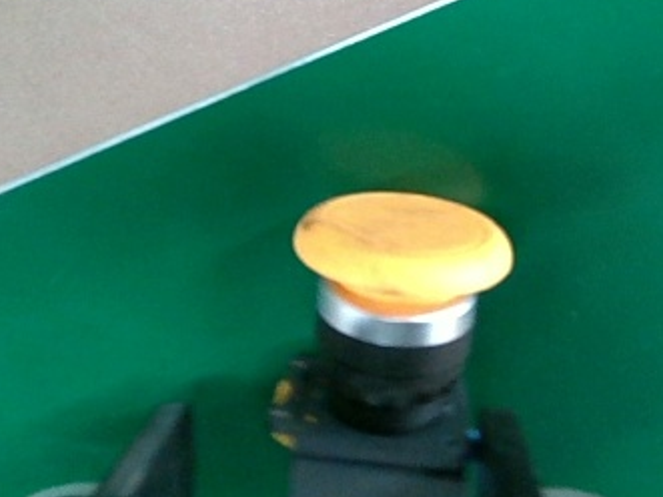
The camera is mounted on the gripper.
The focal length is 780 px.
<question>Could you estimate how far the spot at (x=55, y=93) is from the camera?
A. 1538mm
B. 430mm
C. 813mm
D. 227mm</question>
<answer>D. 227mm</answer>
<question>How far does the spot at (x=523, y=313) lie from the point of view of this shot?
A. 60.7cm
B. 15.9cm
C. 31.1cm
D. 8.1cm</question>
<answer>B. 15.9cm</answer>
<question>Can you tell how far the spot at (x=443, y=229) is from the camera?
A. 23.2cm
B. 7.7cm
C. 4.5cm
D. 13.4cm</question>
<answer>D. 13.4cm</answer>
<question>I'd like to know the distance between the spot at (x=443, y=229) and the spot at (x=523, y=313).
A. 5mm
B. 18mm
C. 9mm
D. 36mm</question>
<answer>D. 36mm</answer>
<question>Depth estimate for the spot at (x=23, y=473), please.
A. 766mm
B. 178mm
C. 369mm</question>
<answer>B. 178mm</answer>
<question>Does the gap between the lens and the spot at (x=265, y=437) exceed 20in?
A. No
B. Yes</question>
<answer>A. No</answer>
